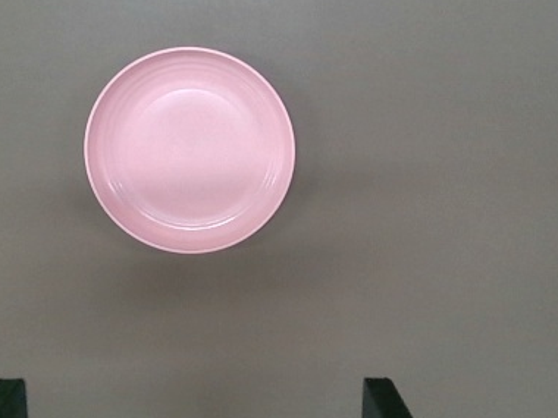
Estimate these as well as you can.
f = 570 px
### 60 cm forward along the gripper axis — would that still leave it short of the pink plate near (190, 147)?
No

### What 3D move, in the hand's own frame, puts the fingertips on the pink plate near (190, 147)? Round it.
Move 3 cm to the left, 6 cm up and 40 cm forward.

